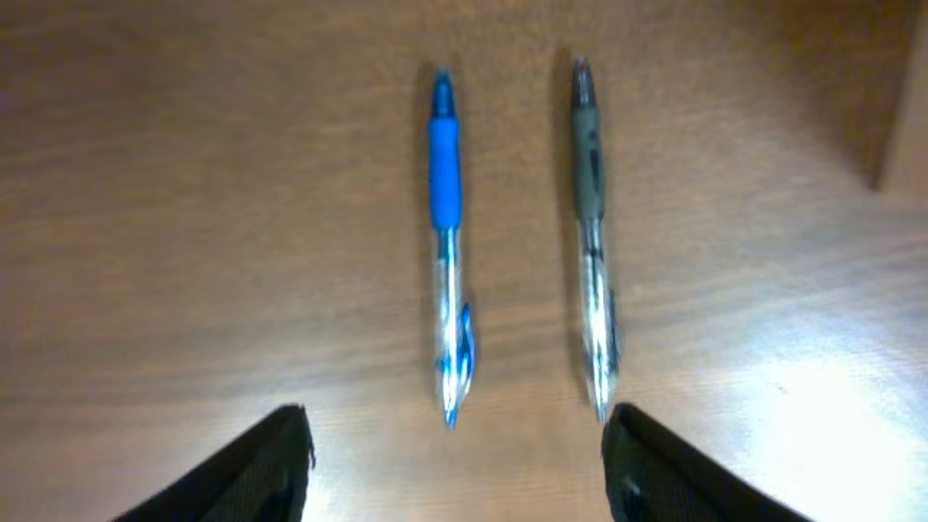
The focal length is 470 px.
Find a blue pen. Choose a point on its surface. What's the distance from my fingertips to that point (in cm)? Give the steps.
Where the fingertips would meet: at (459, 428), depth ≈ 9.5 cm
Blue pen: at (456, 350), depth ≈ 20.1 cm
Ahead = object depth - fingertip depth = 20.1 - 9.5 = 10.6 cm
Right of the fingertips ≈ -0.3 cm
Down from the fingertips ≈ 0.4 cm
Distance = √(ahead² + right² + down²) = √(10.6² + (-0.3)² + 0.4²) = 10.6 cm
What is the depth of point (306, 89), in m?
0.182
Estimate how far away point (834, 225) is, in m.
0.183
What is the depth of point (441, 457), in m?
0.222
